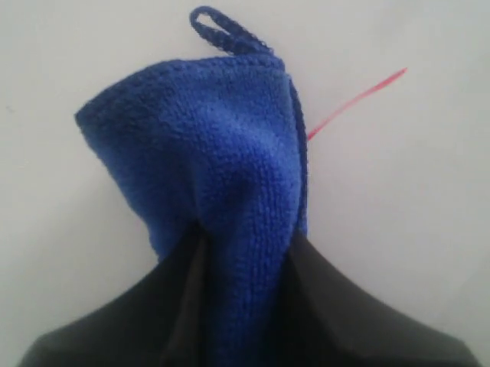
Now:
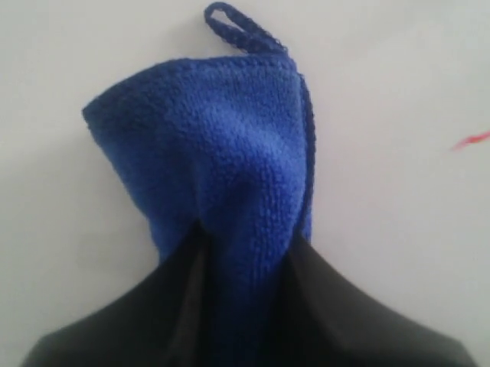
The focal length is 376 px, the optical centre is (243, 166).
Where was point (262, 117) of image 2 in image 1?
moved
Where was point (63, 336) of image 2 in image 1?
on the gripper
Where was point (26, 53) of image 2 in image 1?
out of view
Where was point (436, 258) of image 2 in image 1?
hidden
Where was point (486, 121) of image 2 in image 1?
hidden
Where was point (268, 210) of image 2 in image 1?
moved
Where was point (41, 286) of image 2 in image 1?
out of view
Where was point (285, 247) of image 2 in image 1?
on the gripper
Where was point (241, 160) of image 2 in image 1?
moved
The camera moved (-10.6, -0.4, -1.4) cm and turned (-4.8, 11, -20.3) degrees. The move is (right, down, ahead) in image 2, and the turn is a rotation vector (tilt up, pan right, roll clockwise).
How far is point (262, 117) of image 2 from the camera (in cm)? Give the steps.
Match in image 1: it moved, so can't triangulate
Depth: about 10.5 cm
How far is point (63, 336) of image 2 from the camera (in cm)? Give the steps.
Match in image 1: it moves with the camera, so can't triangulate
Depth: about 5.4 cm
